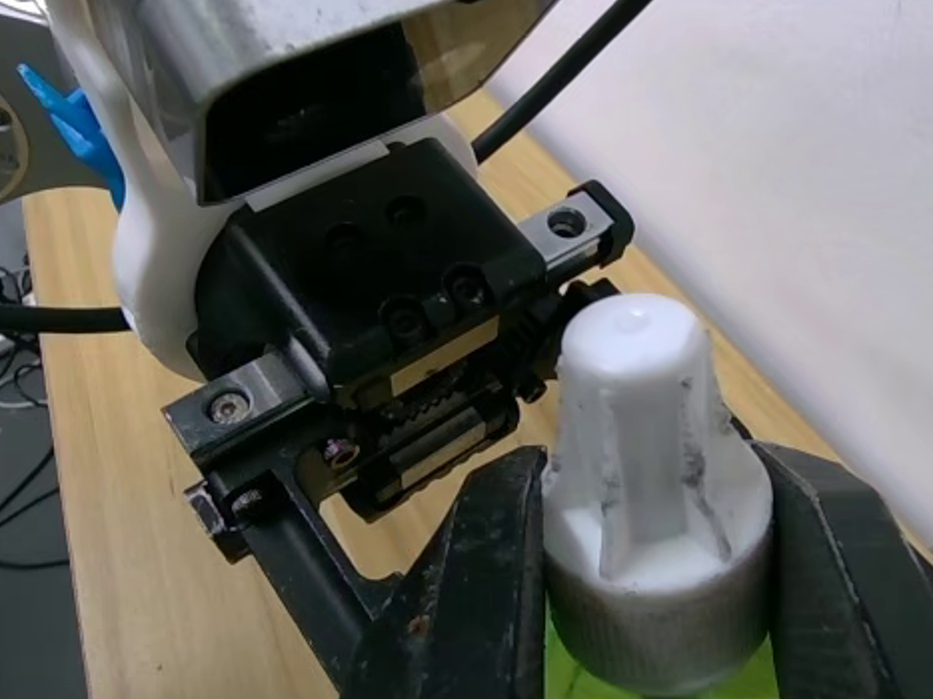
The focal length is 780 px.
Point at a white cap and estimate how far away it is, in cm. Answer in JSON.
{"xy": [658, 494], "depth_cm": 7.5}
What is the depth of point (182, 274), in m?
0.119
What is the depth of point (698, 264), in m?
0.391
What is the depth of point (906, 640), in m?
0.062
